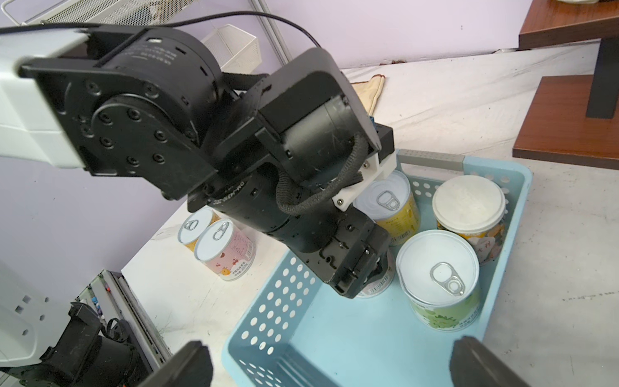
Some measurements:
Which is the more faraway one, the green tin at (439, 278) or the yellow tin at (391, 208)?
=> yellow tin
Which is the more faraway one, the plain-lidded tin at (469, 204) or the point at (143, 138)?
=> plain-lidded tin at (469, 204)
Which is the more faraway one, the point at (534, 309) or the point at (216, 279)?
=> point at (216, 279)
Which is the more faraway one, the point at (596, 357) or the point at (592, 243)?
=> point at (592, 243)
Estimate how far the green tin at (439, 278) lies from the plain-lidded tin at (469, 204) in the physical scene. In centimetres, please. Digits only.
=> 7.6
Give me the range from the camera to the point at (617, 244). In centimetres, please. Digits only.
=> 25.3
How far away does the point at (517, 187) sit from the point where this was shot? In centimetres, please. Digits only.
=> 26.9
